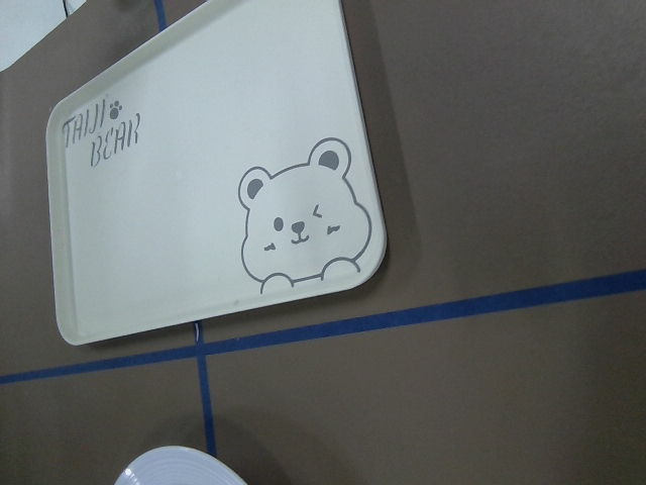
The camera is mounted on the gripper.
Input: What's the depth to the point at (x=304, y=293)? [cm] Just the number.
Output: 33.9
Input: how about the point at (x=547, y=102), is it farther than 20 cm from the camera
Output: yes
Input: For this photo, is the point at (x=309, y=269) or the point at (x=68, y=422) closer to the camera?
Output: point at (x=309, y=269)
Input: does the point at (x=110, y=299) exceed 110 cm in distance from the camera
Output: no
